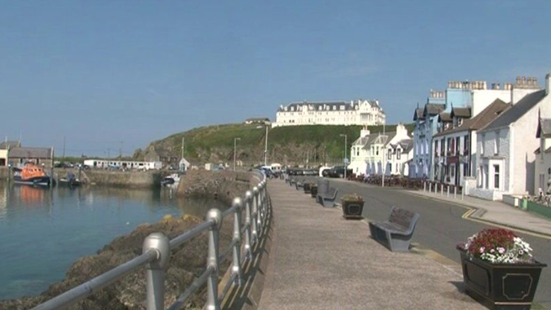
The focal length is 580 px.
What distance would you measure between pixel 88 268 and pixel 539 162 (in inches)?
1311

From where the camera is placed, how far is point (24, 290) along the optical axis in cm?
2175

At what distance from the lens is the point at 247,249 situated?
1029 cm

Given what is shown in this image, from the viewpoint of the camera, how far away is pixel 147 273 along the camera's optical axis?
437cm

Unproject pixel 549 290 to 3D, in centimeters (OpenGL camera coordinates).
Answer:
(500, -247, -1044)

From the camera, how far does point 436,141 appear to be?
61.4 m

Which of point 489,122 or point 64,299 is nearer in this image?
point 64,299

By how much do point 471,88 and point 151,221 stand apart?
35133 millimetres

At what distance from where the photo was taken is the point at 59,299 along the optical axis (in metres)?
3.34

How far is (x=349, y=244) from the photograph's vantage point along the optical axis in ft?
45.3

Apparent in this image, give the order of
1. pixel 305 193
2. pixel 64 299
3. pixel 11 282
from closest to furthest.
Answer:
1. pixel 64 299
2. pixel 11 282
3. pixel 305 193

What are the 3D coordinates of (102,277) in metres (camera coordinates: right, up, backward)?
(-1.09, -0.78, -3.71)

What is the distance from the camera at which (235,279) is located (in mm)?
8363

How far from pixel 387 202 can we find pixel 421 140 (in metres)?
32.9

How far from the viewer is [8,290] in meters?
21.6

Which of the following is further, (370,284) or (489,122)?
(489,122)

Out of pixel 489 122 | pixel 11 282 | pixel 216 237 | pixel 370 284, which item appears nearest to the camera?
pixel 216 237

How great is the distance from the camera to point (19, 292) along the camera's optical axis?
21.4 metres

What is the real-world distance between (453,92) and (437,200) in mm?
21455

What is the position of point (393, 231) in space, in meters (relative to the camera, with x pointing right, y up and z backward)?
(2.61, -1.70, -12.82)

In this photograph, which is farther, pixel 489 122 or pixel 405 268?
pixel 489 122

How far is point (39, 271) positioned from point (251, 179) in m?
24.7

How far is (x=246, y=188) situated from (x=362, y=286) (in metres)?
47.4
